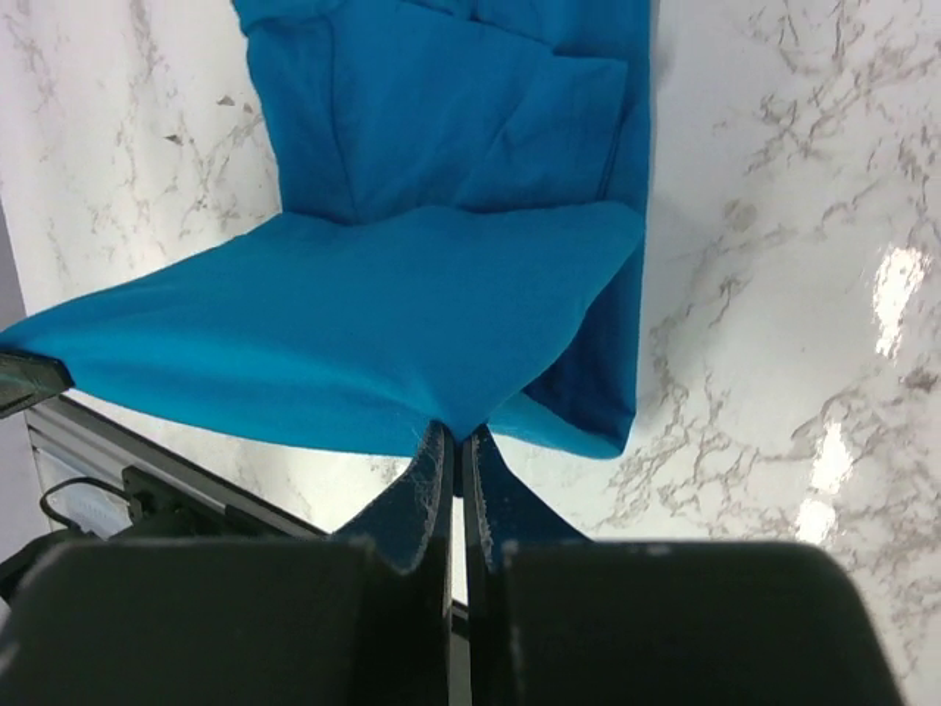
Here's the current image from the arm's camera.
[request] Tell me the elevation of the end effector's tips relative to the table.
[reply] The drop is 15.8 centimetres.
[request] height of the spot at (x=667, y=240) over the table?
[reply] It's 0.0 centimetres up.
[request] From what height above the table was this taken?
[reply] The camera is at 27.3 centimetres.
